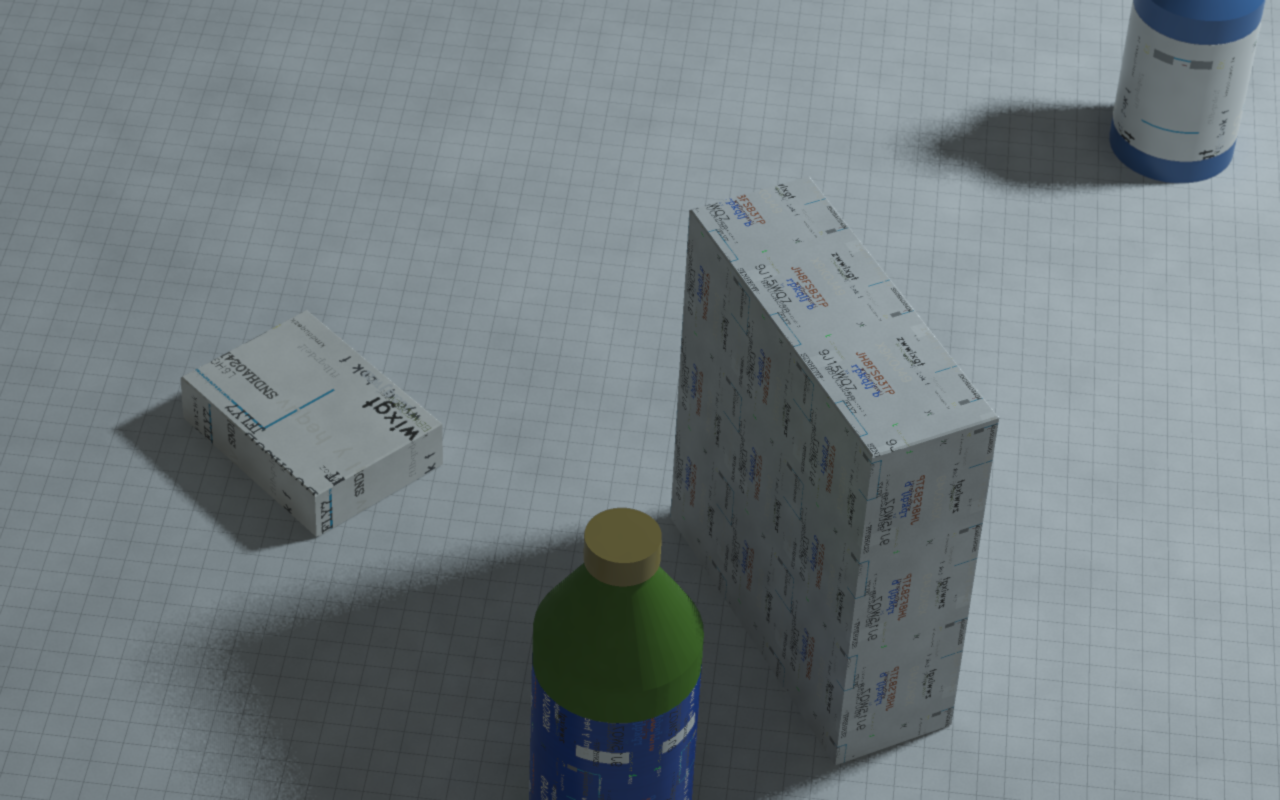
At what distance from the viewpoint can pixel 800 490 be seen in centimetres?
137.1

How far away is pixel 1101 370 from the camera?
1.612 m

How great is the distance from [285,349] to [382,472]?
8.7cm

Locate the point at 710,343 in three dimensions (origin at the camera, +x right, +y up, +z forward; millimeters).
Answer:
(30, 24, 1419)

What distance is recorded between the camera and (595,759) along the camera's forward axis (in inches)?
51.67

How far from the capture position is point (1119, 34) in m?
1.811

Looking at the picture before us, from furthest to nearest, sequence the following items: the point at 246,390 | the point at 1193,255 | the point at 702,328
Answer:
the point at 1193,255, the point at 246,390, the point at 702,328

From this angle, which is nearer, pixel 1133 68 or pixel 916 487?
pixel 916 487

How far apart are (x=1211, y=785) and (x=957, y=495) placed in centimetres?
19.5

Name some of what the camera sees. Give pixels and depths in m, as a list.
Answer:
- bottle [615,672]: 1.282 m

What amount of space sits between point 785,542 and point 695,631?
11.3 cm

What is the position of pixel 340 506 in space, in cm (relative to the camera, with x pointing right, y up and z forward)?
(-13.7, -4.9, 150.8)

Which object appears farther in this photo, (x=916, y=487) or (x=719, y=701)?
(x=719, y=701)

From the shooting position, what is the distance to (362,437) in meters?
1.519

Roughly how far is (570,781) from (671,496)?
22.3cm

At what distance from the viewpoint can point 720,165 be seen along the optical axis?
1716mm

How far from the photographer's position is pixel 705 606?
4.881 ft

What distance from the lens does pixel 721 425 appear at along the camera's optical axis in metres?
1.434
